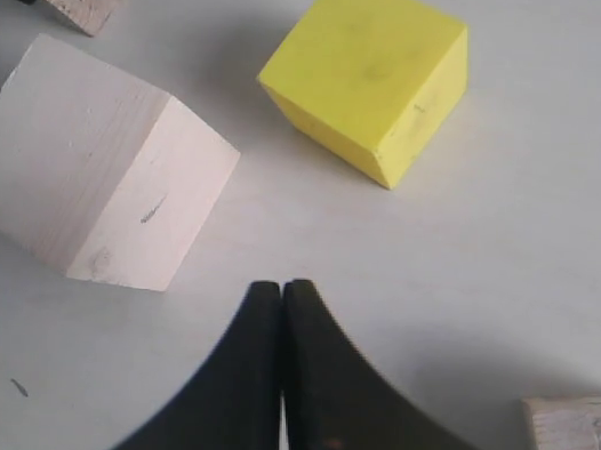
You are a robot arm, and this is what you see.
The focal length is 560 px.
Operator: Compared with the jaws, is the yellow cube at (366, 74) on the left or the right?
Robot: Right
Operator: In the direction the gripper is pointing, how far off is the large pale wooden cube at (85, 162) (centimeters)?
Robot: 11.0 centimeters
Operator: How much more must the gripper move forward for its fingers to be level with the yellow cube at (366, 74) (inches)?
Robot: 4.5 inches
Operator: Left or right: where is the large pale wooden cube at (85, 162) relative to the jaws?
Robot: Left
